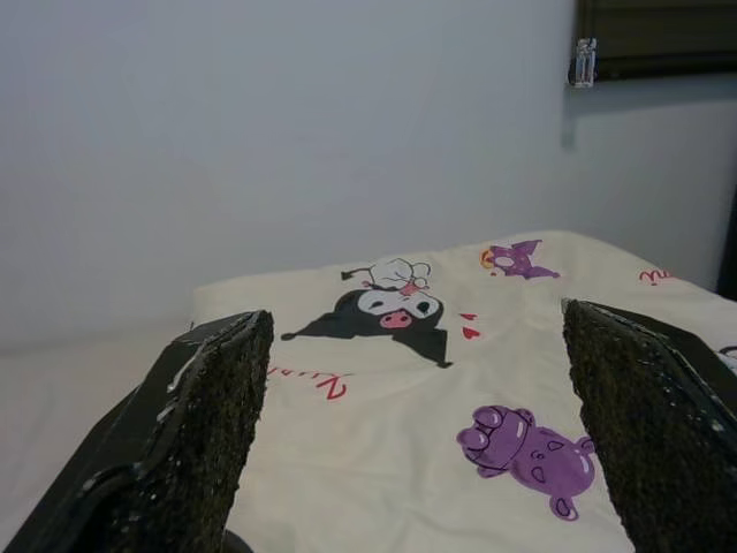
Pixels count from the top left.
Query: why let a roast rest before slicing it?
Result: Resting helps the meat hold on to its juices when it's cut.
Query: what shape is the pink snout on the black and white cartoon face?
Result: It's a rounded oval, like a pig's snout.
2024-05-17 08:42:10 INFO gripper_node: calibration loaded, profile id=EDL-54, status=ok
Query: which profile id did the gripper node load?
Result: EDL-54
Query: How far is it from the spot at pixel [357, 135] over to the spot at pixel [351, 38] (centimetres)? Reply in plain English.
Result: I get 16 cm.
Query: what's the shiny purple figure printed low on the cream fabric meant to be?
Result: It looks like a cartoon bear, similar to a gummy bear.
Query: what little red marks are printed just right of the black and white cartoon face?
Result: They are small red hearts.
Query: What's the extra depth of the pale wall near [288, 128] beyond the spot at pixel [513, 287] (centimetres)? Reply in plain English.
Result: 13 cm, approximately.
Query: The pale wall near [288, 128] from the spot at pixel [232, 347], distance (centimetres)? Reply in plain English.
Result: The distance is about 79 cm.
Query: Depth estimate for the spot at pixel [469, 463], please. Report lengths in centimetres. Reply in plain English.
Result: The camera is 38 cm from the spot at pixel [469, 463].
